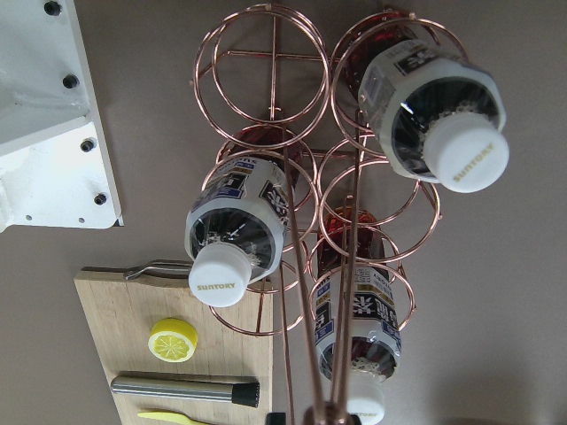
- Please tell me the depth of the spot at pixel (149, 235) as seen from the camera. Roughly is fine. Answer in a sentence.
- The depth is 481 mm.
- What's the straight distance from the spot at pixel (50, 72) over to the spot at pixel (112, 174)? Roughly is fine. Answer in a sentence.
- It's about 115 mm.
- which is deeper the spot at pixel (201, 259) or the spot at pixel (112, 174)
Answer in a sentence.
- It would be the spot at pixel (112, 174).
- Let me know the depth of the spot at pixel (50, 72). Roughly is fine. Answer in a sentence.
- I'd estimate 364 mm.
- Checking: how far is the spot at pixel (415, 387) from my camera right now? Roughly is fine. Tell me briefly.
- Somewhere near 591 mm.
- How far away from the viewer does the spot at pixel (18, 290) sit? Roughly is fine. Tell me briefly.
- Depth: 545 mm.
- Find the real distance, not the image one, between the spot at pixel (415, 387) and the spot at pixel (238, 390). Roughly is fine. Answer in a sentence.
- The distance is about 252 mm.
